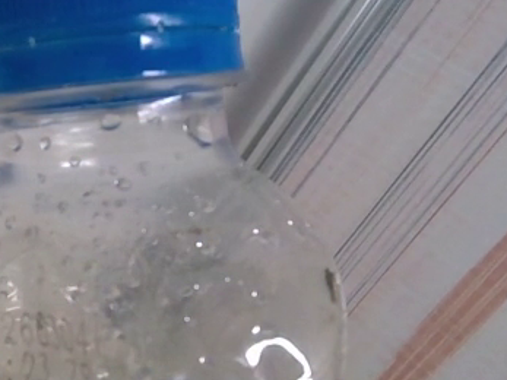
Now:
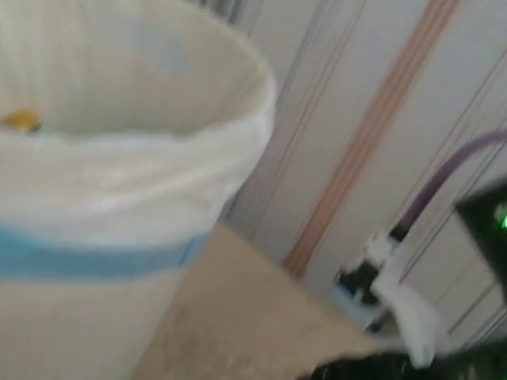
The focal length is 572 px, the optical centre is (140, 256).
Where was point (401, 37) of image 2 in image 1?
out of view
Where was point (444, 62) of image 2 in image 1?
out of view
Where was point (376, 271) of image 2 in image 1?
out of view
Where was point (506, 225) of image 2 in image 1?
moved
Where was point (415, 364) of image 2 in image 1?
out of view
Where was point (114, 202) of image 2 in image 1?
out of view
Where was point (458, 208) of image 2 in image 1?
moved
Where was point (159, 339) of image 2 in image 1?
out of view
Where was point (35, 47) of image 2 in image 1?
out of view
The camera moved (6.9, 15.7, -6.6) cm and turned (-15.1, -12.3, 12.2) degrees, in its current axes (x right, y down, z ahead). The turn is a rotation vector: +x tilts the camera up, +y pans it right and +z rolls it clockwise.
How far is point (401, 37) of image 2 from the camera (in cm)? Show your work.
In image 1: out of view, so can't triangulate
Depth ~ 57.6 cm
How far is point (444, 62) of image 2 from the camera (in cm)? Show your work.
In image 1: out of view, so can't triangulate
Depth ~ 55.5 cm
